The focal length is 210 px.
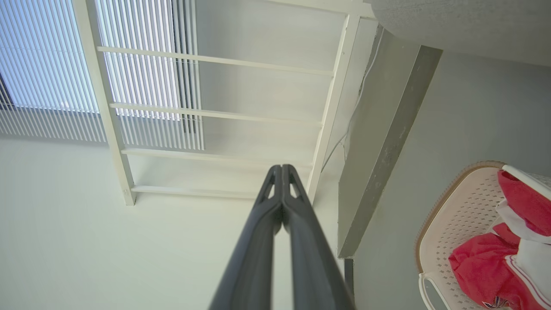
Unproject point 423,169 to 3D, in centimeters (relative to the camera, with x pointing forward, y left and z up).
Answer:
(62.9, -44.6, -4.4)

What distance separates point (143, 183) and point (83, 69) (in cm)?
60.3

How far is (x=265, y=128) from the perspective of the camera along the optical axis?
1.086 meters

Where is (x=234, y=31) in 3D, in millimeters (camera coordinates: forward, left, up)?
(880, 174, 521)

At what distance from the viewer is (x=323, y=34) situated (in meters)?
0.898

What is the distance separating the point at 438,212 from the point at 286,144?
773 mm

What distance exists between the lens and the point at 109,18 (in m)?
0.719

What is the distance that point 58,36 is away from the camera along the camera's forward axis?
862 millimetres

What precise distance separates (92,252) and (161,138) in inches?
23.59

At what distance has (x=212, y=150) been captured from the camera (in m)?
1.118

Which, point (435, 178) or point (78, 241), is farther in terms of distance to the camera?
point (78, 241)

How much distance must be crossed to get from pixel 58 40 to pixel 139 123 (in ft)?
1.657

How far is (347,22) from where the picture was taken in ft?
2.192

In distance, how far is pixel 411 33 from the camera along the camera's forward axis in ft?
1.052

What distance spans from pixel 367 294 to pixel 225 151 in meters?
0.926

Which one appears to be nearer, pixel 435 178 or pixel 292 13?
pixel 435 178

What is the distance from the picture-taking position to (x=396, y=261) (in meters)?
0.719

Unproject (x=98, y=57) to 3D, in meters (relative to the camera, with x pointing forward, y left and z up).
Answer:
(0.704, 0.615, 0.339)

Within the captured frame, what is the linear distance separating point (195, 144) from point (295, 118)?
1.683 feet

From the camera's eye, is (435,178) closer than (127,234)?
Yes

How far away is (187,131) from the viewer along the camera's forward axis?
97.6 cm
